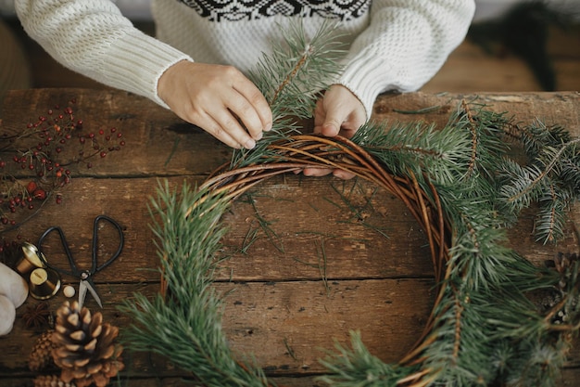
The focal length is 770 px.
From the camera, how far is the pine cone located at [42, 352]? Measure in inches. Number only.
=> 40.4
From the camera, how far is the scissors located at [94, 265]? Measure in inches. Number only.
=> 43.6
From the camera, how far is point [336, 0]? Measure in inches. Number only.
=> 48.5
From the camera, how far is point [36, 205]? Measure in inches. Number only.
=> 45.7
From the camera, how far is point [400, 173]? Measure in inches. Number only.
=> 43.7
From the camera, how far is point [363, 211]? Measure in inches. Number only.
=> 45.5
